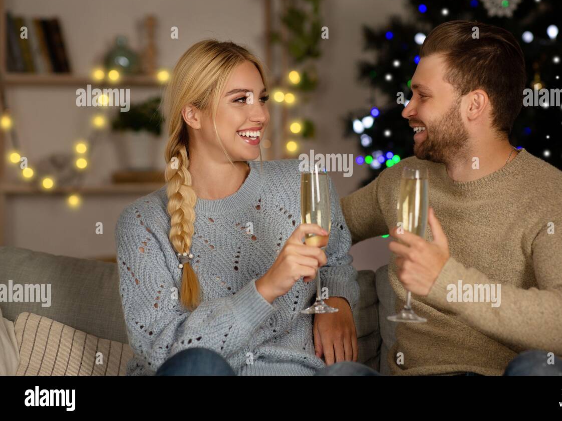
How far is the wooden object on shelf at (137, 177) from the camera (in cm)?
377.9
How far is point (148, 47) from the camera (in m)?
3.820
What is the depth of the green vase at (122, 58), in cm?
375.2
